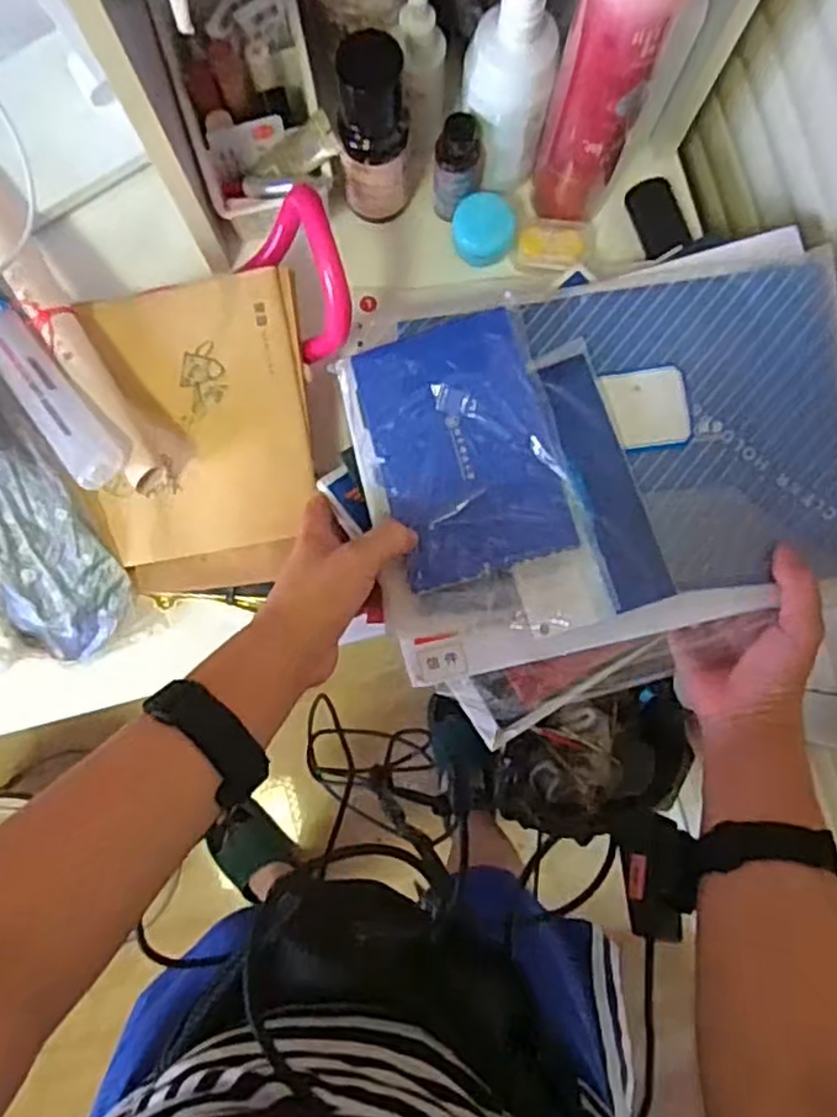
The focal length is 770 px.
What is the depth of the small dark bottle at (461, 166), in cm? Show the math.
Edge pixels: (459, 110), (450, 221)
Physical span ≈ 8.3 cm
Span in pixels = √((459 − 450)² + (221 − 110)²) = 111 px
Depth = focal length × physical span / span in pixels = 770 × 8.3 / 111 = 57.6 cm
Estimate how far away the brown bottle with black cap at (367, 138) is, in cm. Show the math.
Edge pixels: (372, 29), (375, 224)
Physical span ≈ 13.7 cm
Span in pixels = √((375 − 372)² + (224 − 29)²) = 195 px
Depth = focal length × physical span / span in pixels = 770 × 13.7 / 195 = 54.1 cm
